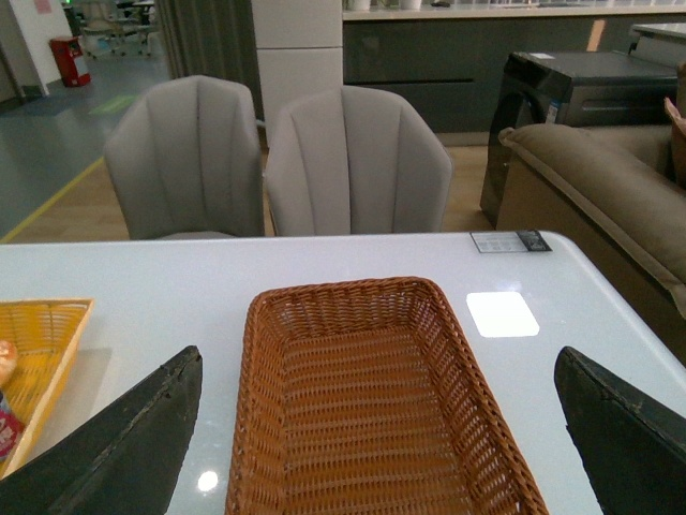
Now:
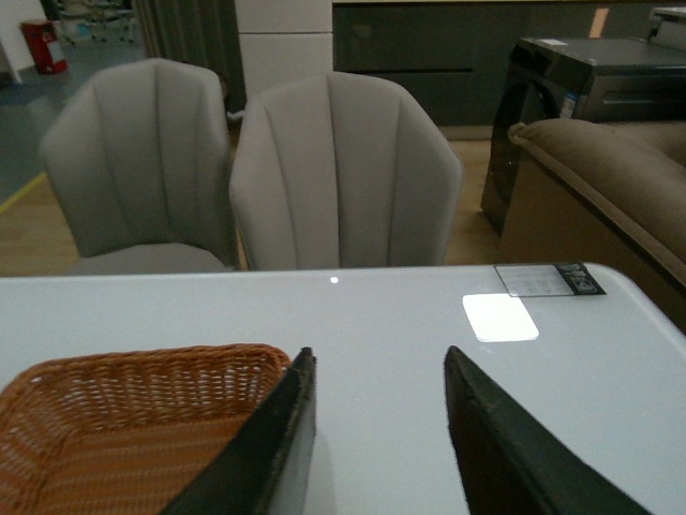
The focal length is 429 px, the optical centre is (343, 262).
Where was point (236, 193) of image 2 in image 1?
[269, 185]
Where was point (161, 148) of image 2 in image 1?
[201, 150]
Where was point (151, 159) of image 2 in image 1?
[193, 159]
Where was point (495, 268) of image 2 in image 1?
[471, 234]
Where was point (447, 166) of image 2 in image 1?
[439, 162]
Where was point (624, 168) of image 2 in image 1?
[591, 165]
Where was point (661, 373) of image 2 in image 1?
[586, 304]
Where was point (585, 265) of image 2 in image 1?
[540, 232]
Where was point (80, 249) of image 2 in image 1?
[133, 236]
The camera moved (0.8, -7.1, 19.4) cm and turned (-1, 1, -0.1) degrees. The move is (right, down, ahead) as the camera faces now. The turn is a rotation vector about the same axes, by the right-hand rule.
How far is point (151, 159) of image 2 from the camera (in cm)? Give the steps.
Match in image 1: (193, 159)
Lens distortion: small
With the camera's turn undone = (193, 159) rotated by (1, -1, 0.1) degrees = (184, 150)
Parallax in x = 184 - 151 = 33 px
Pixels from centre = 184 - 343 = -159 px
Depth = (focal length * move right - pixels from centre * move ahead) / parallax = (429 * 0.8 - (-159) * 19.4) / 33 = (343.2 - (-3084.6)) / 33 = 3427.8 / 33 = 103.9 cm
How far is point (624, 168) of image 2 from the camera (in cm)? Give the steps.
Match in image 1: (591, 165)
Lens distortion: small
With the camera's turn undone = (591, 165) rotated by (1, -1, 0.1) degrees = (582, 159)
Parallax in x = 582 - 624 = -42 px
Pixels from centre = 582 - 343 = 239 px
Depth = (focal length * move right - pixels from centre * move ahead) / parallax = (429 * 0.8 - 239 * 19.4) / (-42) = (343.2 - 4636.6) / (-42) = -4293.4 / (-42) = 102.2 cm
